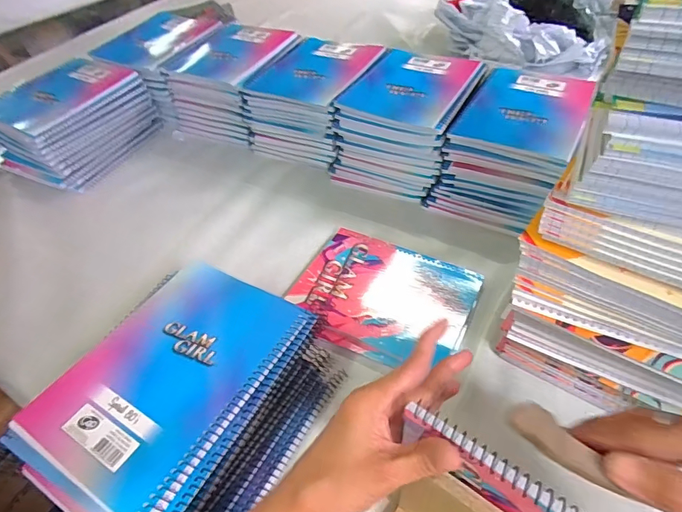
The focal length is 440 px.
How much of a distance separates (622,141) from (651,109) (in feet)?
0.07

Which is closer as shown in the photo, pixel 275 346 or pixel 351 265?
pixel 275 346

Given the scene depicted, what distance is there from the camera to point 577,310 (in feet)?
1.16

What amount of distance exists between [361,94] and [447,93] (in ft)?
0.40

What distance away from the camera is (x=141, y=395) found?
1.135 feet

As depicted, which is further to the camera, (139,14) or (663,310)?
(139,14)

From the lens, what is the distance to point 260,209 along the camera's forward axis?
25.65 inches

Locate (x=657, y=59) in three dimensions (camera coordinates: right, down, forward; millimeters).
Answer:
(155, -96, 216)

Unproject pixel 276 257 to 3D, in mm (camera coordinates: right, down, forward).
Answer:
(-86, 1, 591)

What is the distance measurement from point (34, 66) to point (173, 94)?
60.4 centimetres

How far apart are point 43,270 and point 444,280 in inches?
20.58

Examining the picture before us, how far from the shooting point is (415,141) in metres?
0.59

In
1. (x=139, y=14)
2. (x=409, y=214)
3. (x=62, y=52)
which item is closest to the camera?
(x=409, y=214)

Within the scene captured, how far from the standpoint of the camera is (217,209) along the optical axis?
0.66 meters

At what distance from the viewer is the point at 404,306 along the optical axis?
1.673 ft

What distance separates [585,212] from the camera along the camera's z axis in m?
0.30

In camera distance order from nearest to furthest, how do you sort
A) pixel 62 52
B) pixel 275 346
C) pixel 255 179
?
pixel 275 346 < pixel 255 179 < pixel 62 52

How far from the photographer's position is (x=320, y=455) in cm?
26.5

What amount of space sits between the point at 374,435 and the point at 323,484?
40 millimetres

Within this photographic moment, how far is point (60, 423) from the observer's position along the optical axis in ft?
1.11

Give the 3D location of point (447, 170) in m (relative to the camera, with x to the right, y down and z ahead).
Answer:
(0.141, -0.113, 0.581)

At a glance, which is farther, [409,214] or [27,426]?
[409,214]

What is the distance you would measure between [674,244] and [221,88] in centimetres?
64.3
